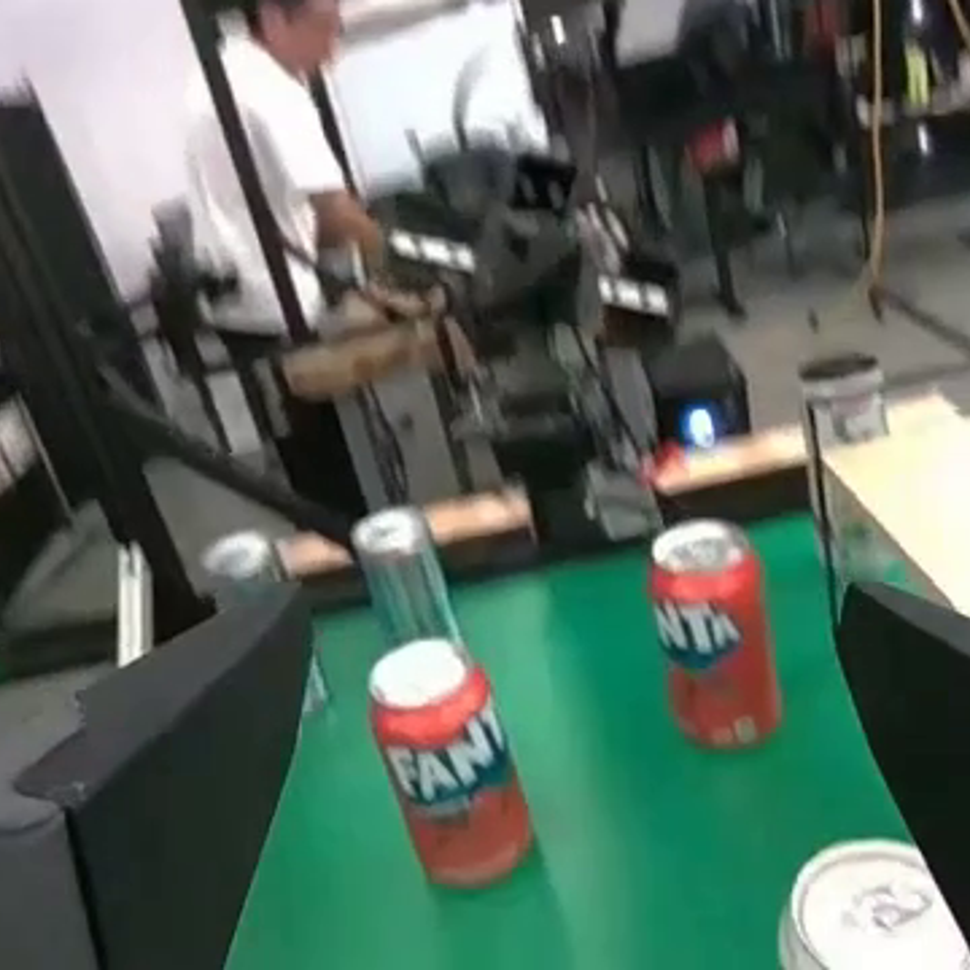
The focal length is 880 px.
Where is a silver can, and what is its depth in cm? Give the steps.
Location: (394, 540)
Opposite edges: (371, 592), (440, 570)
Size in pixels = √((440 − 371)² + (592 − 570)²) = 72 px
Real size ≈ 3.5 cm
Depth = focal length × real size ÷ size in pixels = 880 × 3.5 ÷ 72 = 42.8 cm
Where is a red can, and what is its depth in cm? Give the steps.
Location: (437, 723)
Opposite edges: (412, 645), (483, 883)
Size in pixels = √((483 − 412)² + (883 − 645)²) = 248 px
Real size ≈ 11.6 cm
Depth = focal length × real size ÷ size in pixels = 880 × 11.6 ÷ 248 = 41.2 cm
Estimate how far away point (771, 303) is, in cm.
305.7
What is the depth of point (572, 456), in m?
0.611
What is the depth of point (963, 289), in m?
2.739
